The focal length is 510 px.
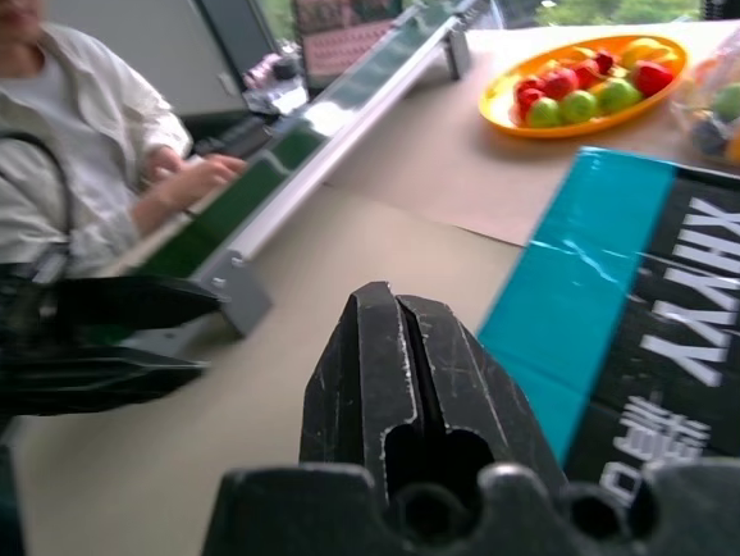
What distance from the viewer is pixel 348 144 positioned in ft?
1.523

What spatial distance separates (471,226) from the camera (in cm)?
39.3

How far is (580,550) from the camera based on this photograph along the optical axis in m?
0.049

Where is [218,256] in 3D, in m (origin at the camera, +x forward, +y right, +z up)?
(0.366, -0.110, 0.015)

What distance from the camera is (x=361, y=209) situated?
46.9 cm

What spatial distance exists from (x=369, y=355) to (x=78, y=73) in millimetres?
973

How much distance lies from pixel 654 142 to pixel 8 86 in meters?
0.904

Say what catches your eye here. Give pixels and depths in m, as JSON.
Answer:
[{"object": "person", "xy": [46, 118], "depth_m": 0.797}]

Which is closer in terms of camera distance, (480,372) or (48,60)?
(480,372)

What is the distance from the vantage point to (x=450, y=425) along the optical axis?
61 millimetres

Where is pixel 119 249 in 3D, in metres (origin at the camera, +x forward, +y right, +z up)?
(0.749, -0.376, 0.043)

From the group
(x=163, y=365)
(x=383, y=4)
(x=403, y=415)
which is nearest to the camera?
(x=403, y=415)

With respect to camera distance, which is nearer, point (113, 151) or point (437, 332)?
point (437, 332)

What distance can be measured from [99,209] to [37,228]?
98 millimetres

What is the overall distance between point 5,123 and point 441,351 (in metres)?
0.938

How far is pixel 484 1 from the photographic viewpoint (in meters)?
0.595

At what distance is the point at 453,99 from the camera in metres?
0.573

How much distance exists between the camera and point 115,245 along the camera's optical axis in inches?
29.55
